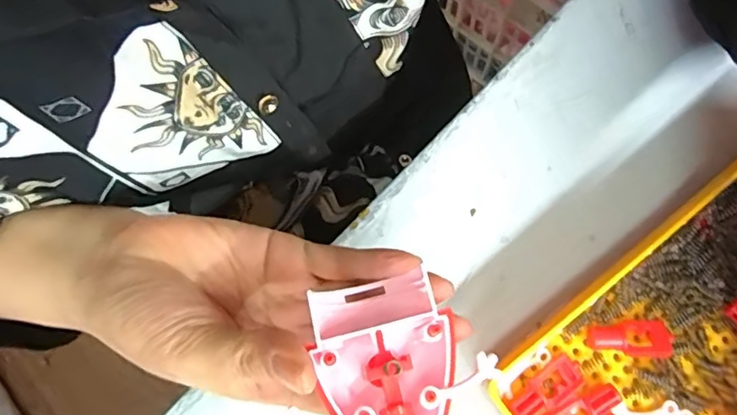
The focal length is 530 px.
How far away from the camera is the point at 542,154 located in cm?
28.4

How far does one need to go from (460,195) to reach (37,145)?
7.35 inches

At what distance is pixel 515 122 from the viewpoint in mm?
289

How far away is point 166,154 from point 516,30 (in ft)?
2.603

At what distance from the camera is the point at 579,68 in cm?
29.5

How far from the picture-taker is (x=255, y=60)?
0.857 feet

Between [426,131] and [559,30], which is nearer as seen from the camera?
[559,30]

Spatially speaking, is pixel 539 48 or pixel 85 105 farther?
pixel 539 48

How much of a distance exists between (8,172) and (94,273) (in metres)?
0.052

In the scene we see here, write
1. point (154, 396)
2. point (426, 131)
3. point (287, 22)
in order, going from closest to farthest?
point (287, 22) < point (426, 131) < point (154, 396)

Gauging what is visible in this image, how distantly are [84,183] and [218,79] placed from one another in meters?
0.074

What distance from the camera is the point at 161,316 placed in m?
0.212

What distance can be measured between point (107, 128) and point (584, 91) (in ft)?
0.788

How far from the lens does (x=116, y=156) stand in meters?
0.251

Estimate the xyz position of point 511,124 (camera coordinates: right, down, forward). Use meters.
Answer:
(0.081, -0.047, 0.289)

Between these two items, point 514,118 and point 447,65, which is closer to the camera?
point 514,118

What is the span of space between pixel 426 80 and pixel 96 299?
375 millimetres

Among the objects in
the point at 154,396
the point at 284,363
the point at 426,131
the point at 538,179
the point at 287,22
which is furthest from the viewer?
the point at 154,396

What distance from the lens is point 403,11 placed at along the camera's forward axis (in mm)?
288

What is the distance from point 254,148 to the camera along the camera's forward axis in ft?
0.963

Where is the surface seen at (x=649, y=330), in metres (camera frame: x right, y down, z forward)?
(0.135, 0.059, 0.243)

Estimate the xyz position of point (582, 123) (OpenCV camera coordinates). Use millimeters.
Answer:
(123, -48, 288)

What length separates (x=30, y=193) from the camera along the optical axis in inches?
9.91
